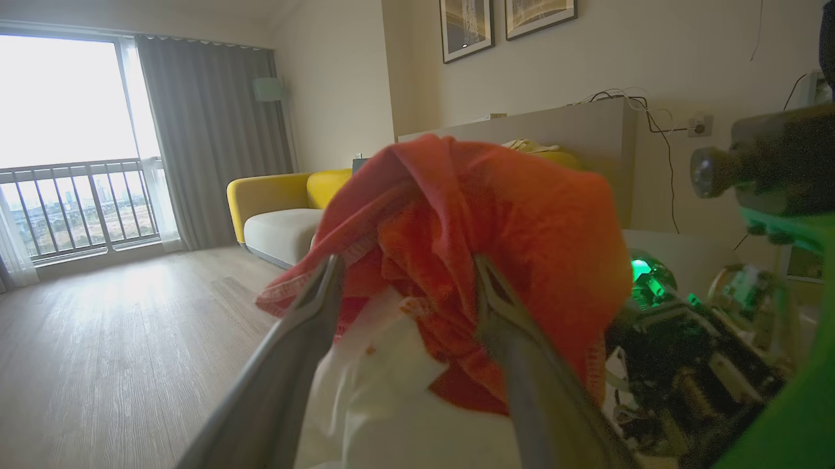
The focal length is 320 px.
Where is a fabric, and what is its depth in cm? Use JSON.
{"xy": [222, 134], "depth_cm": 308.8}
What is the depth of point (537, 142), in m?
1.521
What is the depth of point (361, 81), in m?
2.503
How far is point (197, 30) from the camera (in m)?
2.740
